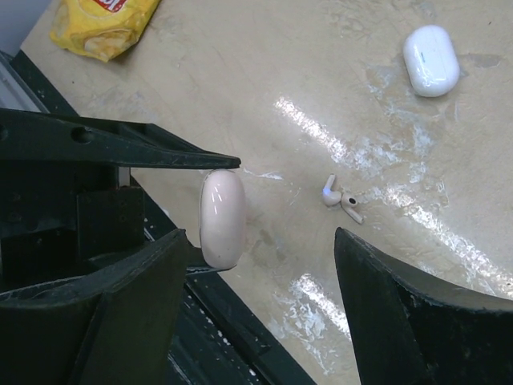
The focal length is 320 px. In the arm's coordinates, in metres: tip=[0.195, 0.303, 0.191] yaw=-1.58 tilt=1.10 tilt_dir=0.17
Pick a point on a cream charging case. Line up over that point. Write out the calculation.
Cream charging case: pixel (428, 51)
Going straight down, the gripper lands at: (320, 248)
Offset right in the image ≈ 0.108 m
Offset up in the image ≈ 0.171 m
Image right, in the arm's axes = (cos(yaw), sin(yaw)) = (cos(-1.58), sin(-1.58)) = (-0.009, -1.000)
Image up, in the arm's axes = (-sin(yaw), cos(yaw)) = (1.000, -0.009)
Move = offset right × image right + offset up × image up = 0.108 × (-0.009, -1.000) + 0.171 × (1.000, -0.009) = (0.170, -0.110) m
Target = tip + move = (0.195, 0.303) + (0.170, -0.110) = (0.365, 0.193) m
Length of the move = √(0.170² + (-0.110)²) = 0.202 m
Lined up before moving (within 0.02 m)? 0.202 ≥ 0.02, so no
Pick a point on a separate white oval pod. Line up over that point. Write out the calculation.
Separate white oval pod: pixel (223, 196)
Going straight down, the gripper lands at: (320, 248)
Offset right in the image ≈ -0.019 m
Offset up in the image ≈ 0.021 m
Image right, in the arm's axes = (cos(yaw), sin(yaw)) = (cos(-1.58), sin(-1.58)) = (-0.009, -1.000)
Image up, in the arm's axes = (-sin(yaw), cos(yaw)) = (1.000, -0.009)
Move = offset right × image right + offset up × image up = -0.019 × (-0.009, -1.000) + 0.021 × (1.000, -0.009) = (0.021, 0.019) m
Target = tip + move = (0.195, 0.303) + (0.021, 0.019) = (0.216, 0.322) m
Length of the move = √(0.021² + 0.019²) = 0.028 m
Lined up before moving (within 0.02 m)? 0.028 ≥ 0.02, so no
